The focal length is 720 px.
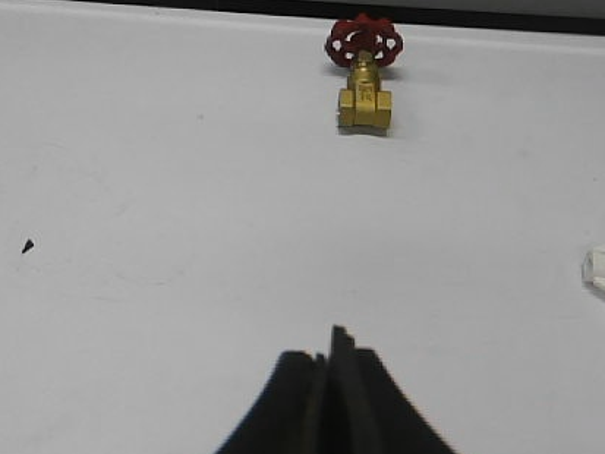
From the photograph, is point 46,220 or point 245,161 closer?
point 46,220

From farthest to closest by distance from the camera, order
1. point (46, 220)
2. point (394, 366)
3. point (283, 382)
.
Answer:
point (46, 220) > point (394, 366) > point (283, 382)

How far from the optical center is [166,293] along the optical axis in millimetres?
386

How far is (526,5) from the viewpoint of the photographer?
0.54 meters

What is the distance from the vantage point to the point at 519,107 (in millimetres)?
494

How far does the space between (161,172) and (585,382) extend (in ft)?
0.88

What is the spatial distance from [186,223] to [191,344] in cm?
8.0

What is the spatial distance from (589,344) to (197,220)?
8.94 inches

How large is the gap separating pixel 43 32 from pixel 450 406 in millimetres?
378

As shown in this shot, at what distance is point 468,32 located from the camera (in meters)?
0.54

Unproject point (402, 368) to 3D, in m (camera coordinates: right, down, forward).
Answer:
(0.051, 0.072, 0.365)

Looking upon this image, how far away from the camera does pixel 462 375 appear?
1.192 feet

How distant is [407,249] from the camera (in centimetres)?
41.2

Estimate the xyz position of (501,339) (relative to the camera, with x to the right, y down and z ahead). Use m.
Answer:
(0.106, 0.059, 0.378)

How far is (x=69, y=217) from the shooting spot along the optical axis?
16.32 inches

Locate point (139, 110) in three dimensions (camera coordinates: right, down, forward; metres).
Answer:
(-0.106, -0.076, 0.473)

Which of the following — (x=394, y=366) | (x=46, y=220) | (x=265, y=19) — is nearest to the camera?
(x=394, y=366)

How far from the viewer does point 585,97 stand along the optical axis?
0.50m

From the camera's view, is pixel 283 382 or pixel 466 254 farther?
pixel 466 254

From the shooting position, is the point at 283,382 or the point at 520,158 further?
the point at 520,158

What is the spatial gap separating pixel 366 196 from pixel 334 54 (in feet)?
0.38

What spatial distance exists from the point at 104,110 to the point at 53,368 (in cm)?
18.5

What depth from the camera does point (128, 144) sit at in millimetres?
454
